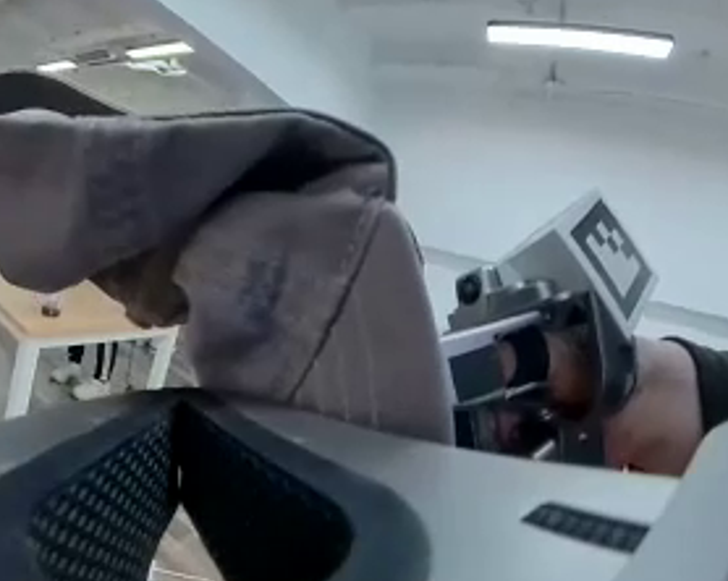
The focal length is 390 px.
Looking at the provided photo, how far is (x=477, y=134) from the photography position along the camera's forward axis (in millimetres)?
3737

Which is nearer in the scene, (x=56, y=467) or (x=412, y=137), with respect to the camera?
(x=56, y=467)

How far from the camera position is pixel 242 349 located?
107mm

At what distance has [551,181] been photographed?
3620mm

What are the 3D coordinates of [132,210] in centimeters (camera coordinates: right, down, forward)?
(-6.0, -2.0, 9.1)

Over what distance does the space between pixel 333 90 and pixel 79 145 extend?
3395 mm

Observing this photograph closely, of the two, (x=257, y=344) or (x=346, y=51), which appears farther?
(x=346, y=51)

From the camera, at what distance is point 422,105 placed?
3834mm

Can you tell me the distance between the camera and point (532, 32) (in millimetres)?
2348

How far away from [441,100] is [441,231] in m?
1.268

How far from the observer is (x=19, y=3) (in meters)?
2.678

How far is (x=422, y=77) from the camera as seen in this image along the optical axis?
3813mm

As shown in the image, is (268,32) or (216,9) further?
(268,32)

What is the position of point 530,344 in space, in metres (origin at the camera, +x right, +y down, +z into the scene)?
(0.079, 0.026, 0.203)

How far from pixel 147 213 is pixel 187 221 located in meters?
0.011

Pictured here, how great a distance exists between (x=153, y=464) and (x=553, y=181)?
404.6cm

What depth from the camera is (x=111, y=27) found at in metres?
3.364

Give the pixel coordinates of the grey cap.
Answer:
(210, 239)
